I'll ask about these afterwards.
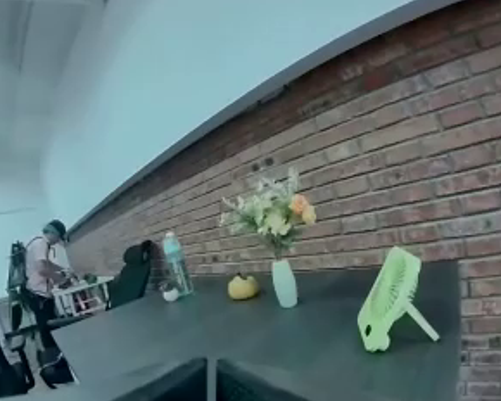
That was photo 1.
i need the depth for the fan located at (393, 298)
That's 37 centimetres.
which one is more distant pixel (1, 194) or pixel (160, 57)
Pixel (1, 194) sits farther back.
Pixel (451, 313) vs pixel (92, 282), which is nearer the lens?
That would be pixel (451, 313).
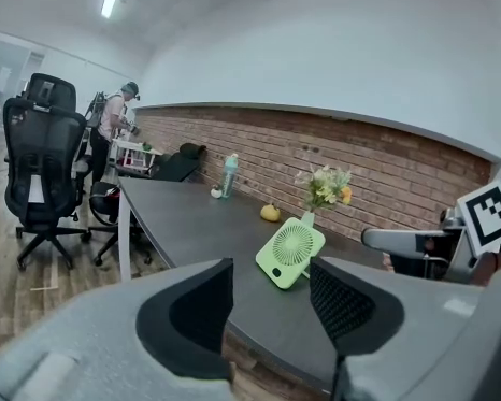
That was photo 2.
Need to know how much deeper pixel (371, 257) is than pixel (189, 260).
It's 24 centimetres deeper.
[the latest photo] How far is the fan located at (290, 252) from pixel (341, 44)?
About 123 centimetres, straight-line.
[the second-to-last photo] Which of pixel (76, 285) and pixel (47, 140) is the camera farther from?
Pixel (47, 140) is further.
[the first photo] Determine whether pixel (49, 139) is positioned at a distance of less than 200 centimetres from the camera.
no
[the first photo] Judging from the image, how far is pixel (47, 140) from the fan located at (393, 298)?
The distance is about 443 centimetres.
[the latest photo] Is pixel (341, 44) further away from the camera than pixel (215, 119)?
no
